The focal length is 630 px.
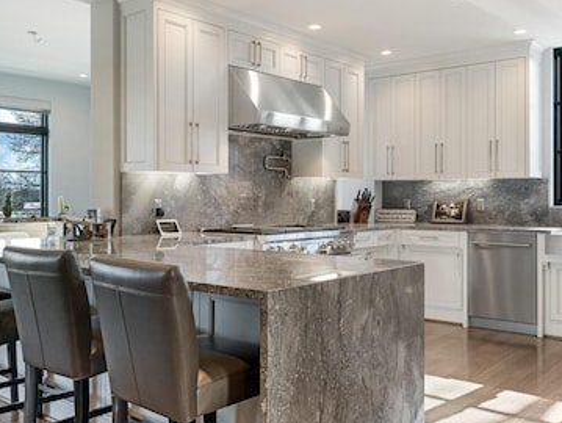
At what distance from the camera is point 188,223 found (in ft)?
15.8

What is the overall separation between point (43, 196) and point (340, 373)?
300 inches

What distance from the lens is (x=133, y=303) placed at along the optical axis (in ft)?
6.08

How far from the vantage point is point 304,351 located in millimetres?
1974

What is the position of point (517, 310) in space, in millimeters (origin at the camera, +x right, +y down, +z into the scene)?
(1979, 834, 5465)

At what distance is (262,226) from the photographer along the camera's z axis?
212 inches

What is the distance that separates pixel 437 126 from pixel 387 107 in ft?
1.96

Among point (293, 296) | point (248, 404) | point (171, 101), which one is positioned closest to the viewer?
point (293, 296)

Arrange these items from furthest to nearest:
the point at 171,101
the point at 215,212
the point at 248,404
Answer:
the point at 215,212 > the point at 171,101 > the point at 248,404

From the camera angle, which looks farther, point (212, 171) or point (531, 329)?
point (531, 329)

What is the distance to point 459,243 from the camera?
5.75 meters

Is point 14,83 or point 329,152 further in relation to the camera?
point 14,83

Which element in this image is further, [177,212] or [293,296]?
[177,212]

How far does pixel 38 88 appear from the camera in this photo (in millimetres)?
8574

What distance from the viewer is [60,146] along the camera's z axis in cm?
890

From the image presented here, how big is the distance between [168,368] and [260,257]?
1.07 meters

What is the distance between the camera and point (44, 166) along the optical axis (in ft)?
28.9

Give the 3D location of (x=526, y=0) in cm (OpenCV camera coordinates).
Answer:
(176, -152, 463)

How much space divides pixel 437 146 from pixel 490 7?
1807 millimetres

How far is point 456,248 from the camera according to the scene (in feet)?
18.9

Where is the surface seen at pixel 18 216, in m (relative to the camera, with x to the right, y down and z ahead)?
(-3.23, 0.07, 7.51)

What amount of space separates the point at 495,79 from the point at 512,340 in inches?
93.3

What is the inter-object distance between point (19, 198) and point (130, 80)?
5.08 metres
